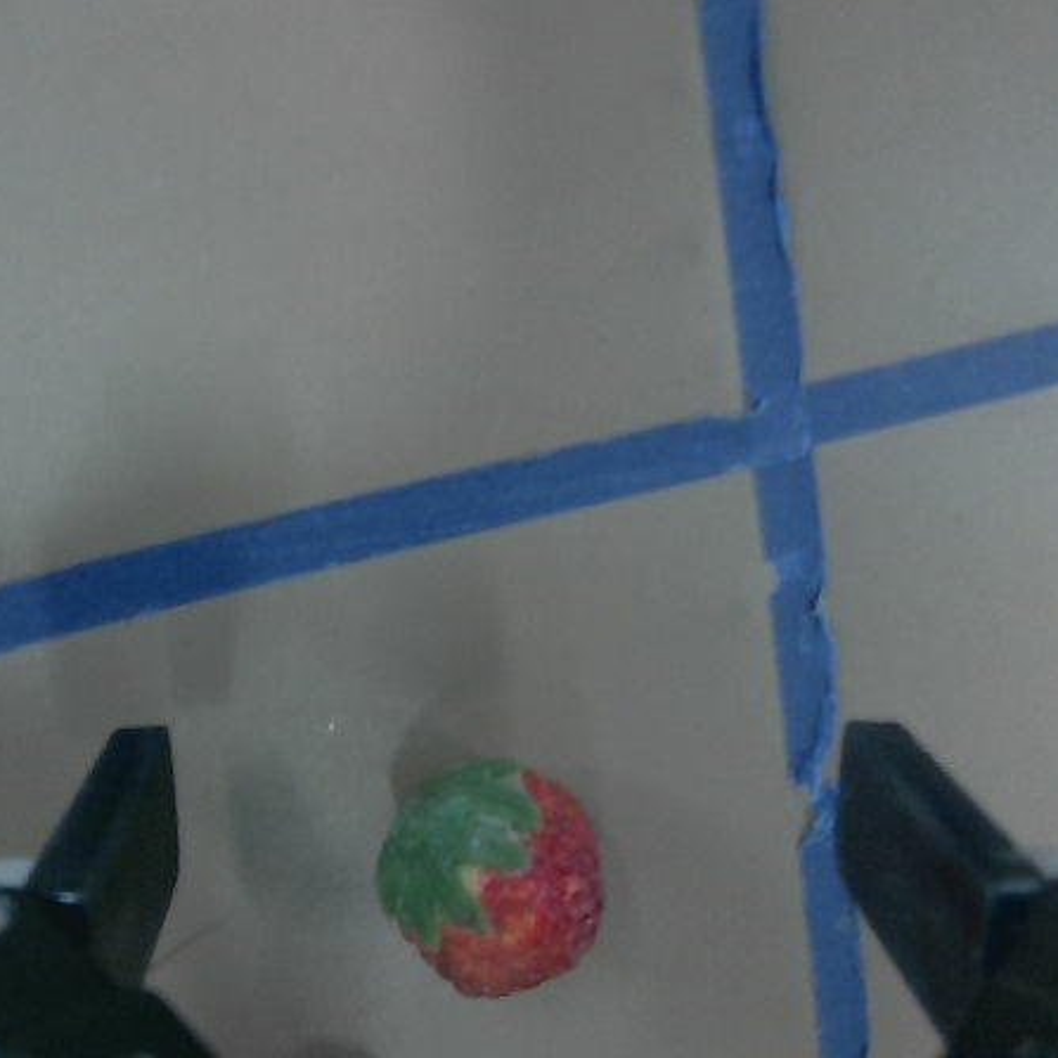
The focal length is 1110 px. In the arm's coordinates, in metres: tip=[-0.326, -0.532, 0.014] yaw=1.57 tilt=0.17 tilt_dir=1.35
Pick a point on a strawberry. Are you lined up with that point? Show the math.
Strawberry: pixel (491, 891)
Where the gripper would land: (502, 755)
Offset right in the picture ≈ -0.005 m
Offset up in the picture ≈ -0.011 m
Picture right, in the arm's axes = (cos(yaw), sin(yaw)) = (cos(1.57), sin(1.57)) = (0.001, 1.000)
Picture up, in the arm's axes = (-sin(yaw), cos(yaw)) = (-1.000, 0.001)
Move = offset right * picture right + offset up * picture up = -0.005 * (0.001, 1.000) + (-0.011) * (-1.000, 0.001) = (0.011, -0.005) m
Target = tip + move = (-0.326, -0.532) + (0.011, -0.005) = (-0.315, -0.537) m
Distance to move = sqrt(0.011^2 + (-0.005)^2) = 0.012 m
Lined up (within 0.02 m)? 0.012 < 0.02, so yes
